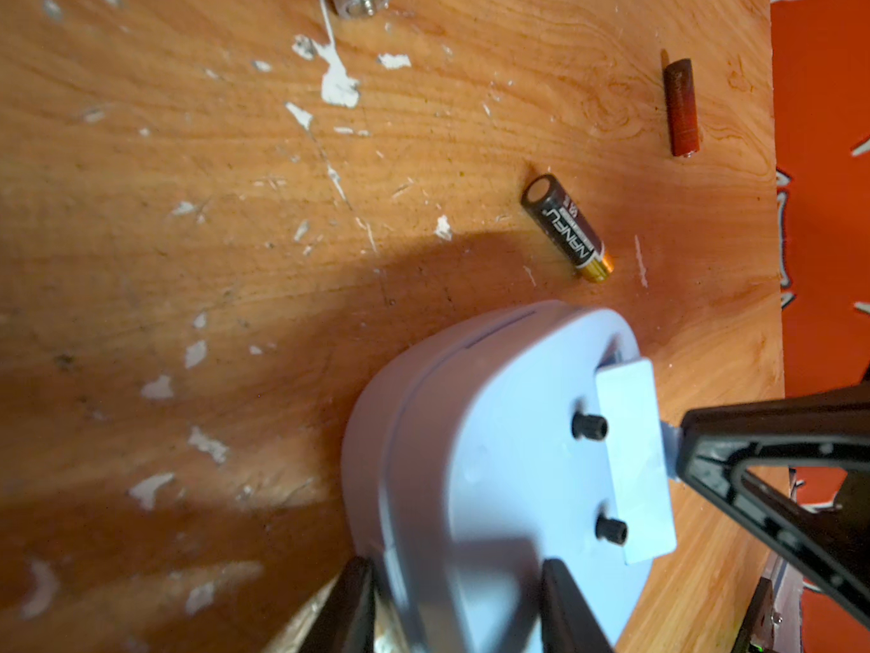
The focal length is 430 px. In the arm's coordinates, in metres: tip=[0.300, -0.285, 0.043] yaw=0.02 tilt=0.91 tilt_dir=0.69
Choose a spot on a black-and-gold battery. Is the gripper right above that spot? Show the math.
Black-and-gold battery: pixel (547, 201)
Going straight down, the gripper lands at: (469, 581)
Gap right in the picture: about 0.054 m
Gap up in the picture: about 0.097 m
Picture right, in the arm's axes = (cos(yaw), sin(yaw)) = (cos(0.02), sin(0.02)) = (1.000, 0.020)
Picture up, in the arm's axes = (-sin(yaw), cos(yaw)) = (-0.020, 1.000)
Move = gap right * picture right + gap up * picture up = 0.054 * (1.000, 0.020) + 0.097 * (-0.020, 1.000) = (0.052, 0.098) m
New position = tip + move = (0.300, -0.285) + (0.052, 0.098) = (0.352, -0.187) m
Distance to move = sqrt(0.052^2 + 0.098^2) = 0.111 m
Lined up (within 0.02 m)? 0.111 >= 0.02, so no
